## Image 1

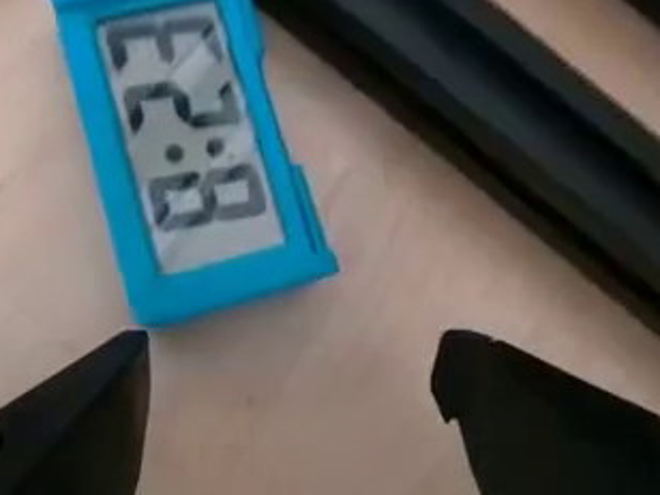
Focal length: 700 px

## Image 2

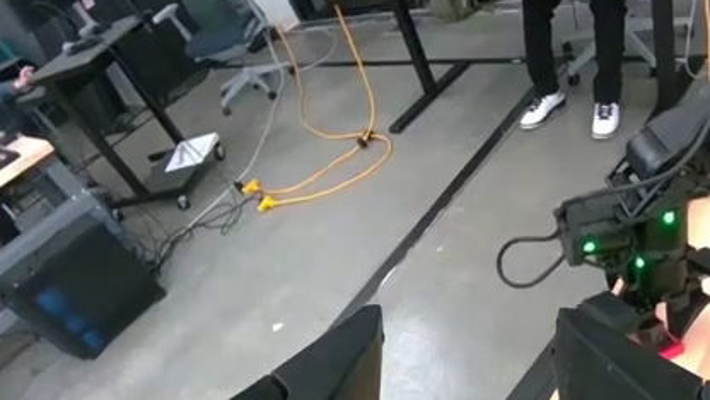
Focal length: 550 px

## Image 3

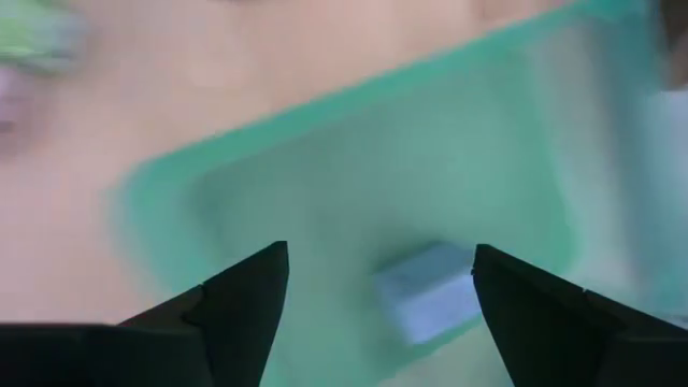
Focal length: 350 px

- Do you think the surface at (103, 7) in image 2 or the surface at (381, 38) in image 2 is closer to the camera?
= surface at (103, 7) in image 2
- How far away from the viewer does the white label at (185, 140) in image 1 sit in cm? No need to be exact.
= 12
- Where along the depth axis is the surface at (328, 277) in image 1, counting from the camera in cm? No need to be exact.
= 13
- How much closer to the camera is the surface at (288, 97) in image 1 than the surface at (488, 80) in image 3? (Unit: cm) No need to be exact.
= 10
